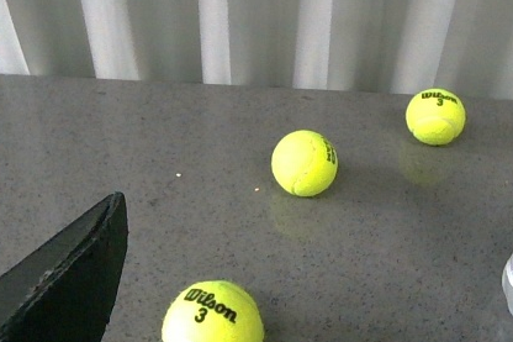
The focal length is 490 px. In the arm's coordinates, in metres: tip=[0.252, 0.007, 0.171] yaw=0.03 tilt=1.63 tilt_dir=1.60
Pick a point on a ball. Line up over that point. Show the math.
Ball: at (212, 326)
Spot straight below the gripper: below the picture
Offset right in the picture ≈ -0.045 m
Offset up in the picture ≈ 0.136 m
Picture right, in the arm's axes = (cos(yaw), sin(yaw)) = (cos(0.03), sin(0.03)) = (1.000, 0.030)
Picture up, in the arm's axes = (-sin(yaw), cos(yaw)) = (-0.030, 1.000)
Move = offset right · picture right + offset up · picture up = -0.045 · (1.000, 0.030) + 0.136 · (-0.030, 1.000) = (-0.049, 0.135) m
Goal = tip + move = (0.252, 0.007) + (-0.049, 0.135) = (0.203, 0.142) m
Length of the move = √((-0.049)² + 0.135²) = 0.144 m
Lined up before the move (within 0.02 m)? 0.144 ≥ 0.02, so no
